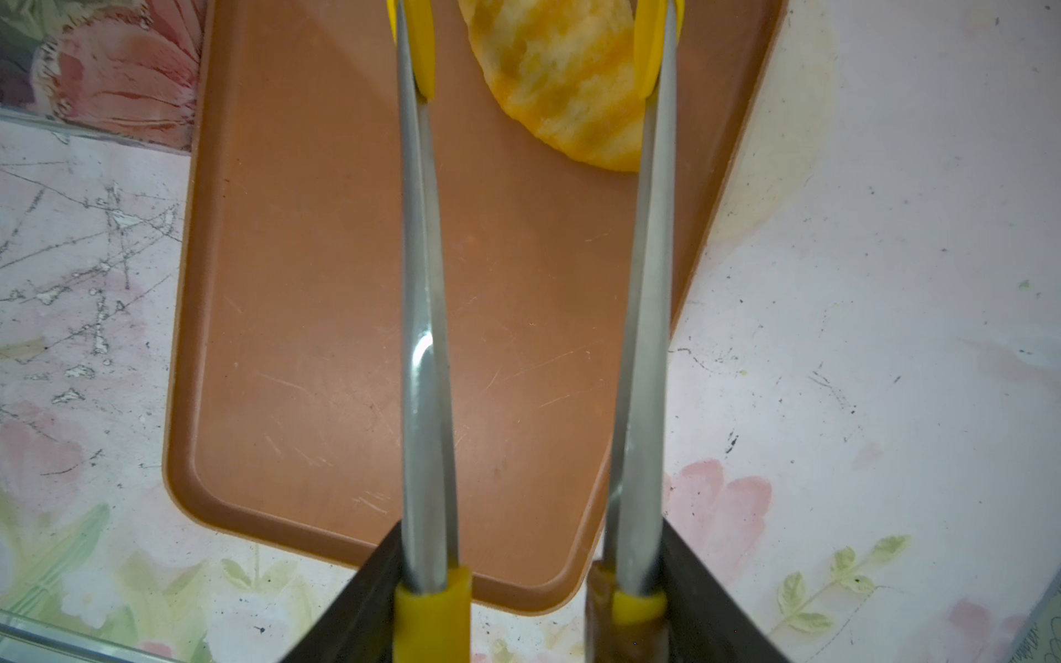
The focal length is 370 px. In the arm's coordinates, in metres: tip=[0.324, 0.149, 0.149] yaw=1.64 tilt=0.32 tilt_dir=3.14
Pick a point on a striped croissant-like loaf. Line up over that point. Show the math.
Striped croissant-like loaf: pixel (554, 49)
Going straight down, the gripper lands at: (522, 381)
Offset right in the picture ≈ 0.011 m
Offset up in the picture ≈ 0.146 m
Picture right, in the arm's axes = (cos(yaw), sin(yaw)) = (cos(1.64), sin(1.64)) = (-0.069, 0.998)
Picture up, in the arm's axes = (-sin(yaw), cos(yaw)) = (-0.998, -0.069)
Move = offset right · picture right + offset up · picture up = 0.011 · (-0.069, 0.998) + 0.146 · (-0.998, -0.069) = (-0.146, 0.001) m
New position = tip + move = (0.324, 0.149) + (-0.146, 0.001) = (0.178, 0.150) m
Distance to move = √((-0.146)² + 0.001²) = 0.146 m
Lined up already (within 0.02 m)? 0.146 ≥ 0.02, so no
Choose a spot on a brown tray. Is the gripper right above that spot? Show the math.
Brown tray: pixel (285, 396)
Going straight down, the gripper lands at: (522, 381)
Offset right in the picture ≈ -0.145 m
Offset up in the picture ≈ -0.011 m
Picture right, in the arm's axes = (cos(yaw), sin(yaw)) = (cos(1.64), sin(1.64)) = (-0.069, 0.998)
Picture up, in the arm's axes = (-sin(yaw), cos(yaw)) = (-0.998, -0.069)
Move = offset right · picture right + offset up · picture up = -0.145 · (-0.069, 0.998) + (-0.011) · (-0.998, -0.069) = (0.021, -0.144) m
New position = tip + move = (0.324, 0.149) + (0.021, -0.144) = (0.345, 0.005) m
Distance to move = √(0.021² + (-0.144)²) = 0.146 m
Lined up (within 0.02 m)? 0.146 ≥ 0.02, so no
